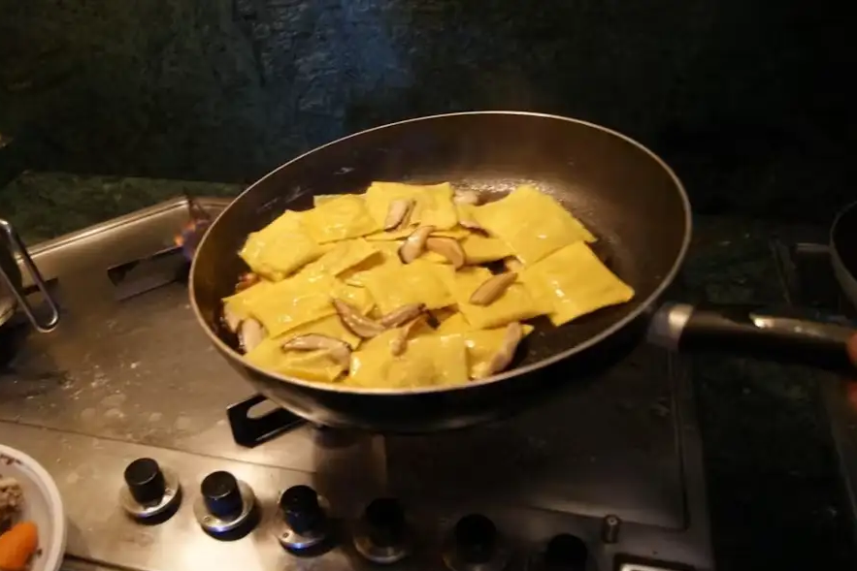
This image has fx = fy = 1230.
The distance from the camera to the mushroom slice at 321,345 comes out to 708 mm.
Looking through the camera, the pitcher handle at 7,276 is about 821 mm away.
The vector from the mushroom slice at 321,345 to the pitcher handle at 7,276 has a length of 247 mm.
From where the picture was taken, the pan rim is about 620 mm away.
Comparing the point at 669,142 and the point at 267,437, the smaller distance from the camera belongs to the point at 267,437.
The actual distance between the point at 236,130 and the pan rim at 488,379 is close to 467 mm.
